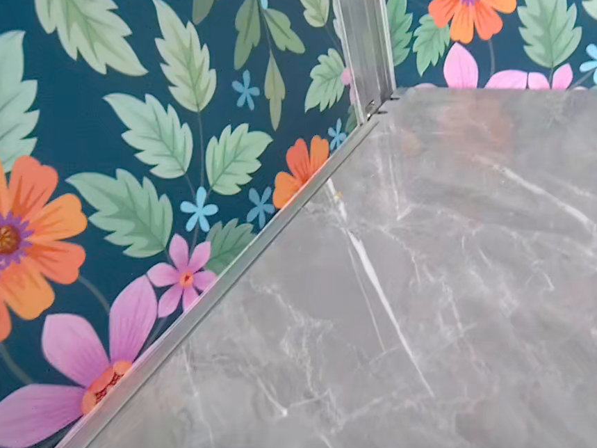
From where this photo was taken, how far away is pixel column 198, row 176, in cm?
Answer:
37.4
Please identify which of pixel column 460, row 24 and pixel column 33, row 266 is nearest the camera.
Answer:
pixel column 33, row 266
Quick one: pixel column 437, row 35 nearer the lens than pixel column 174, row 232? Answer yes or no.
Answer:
no
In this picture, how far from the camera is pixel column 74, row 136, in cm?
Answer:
30.6
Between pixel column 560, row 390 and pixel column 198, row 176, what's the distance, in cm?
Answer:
28.4
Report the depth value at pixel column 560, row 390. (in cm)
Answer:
19.1
